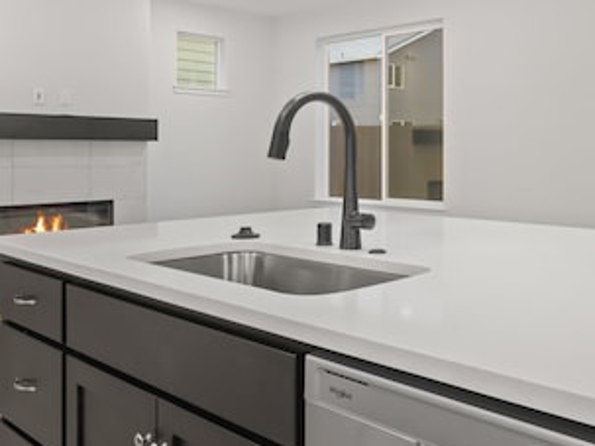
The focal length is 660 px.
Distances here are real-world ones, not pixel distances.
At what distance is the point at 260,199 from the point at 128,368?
19.2 feet

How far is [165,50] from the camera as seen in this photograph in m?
6.42

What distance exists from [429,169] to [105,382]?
4.72m

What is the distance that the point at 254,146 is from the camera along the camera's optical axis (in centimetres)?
713

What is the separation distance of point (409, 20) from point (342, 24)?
0.88 metres

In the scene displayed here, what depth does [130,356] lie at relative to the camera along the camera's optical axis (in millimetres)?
1419

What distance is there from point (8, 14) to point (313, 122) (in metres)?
2.85

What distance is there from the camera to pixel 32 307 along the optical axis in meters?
1.83

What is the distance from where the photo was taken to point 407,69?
19.7 feet

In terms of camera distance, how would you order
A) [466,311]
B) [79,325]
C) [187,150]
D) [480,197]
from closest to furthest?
[466,311]
[79,325]
[480,197]
[187,150]

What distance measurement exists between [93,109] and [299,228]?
3995 millimetres

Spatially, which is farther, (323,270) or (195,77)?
(195,77)

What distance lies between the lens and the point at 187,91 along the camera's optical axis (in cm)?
657

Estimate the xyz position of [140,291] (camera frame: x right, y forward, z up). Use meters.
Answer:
(-0.29, 1.36, -0.13)

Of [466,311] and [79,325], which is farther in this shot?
[79,325]

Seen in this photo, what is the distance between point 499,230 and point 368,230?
397mm

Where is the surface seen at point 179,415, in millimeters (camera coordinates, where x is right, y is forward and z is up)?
(-198, 1278, -338)

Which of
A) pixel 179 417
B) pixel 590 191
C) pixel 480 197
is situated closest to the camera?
pixel 179 417

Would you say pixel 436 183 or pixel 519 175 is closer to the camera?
pixel 519 175

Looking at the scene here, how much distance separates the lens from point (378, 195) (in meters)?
6.36

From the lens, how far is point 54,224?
5.57 m

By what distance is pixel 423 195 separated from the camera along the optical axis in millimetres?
5963

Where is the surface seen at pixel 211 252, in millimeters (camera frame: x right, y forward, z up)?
(-215, 1830, -72)
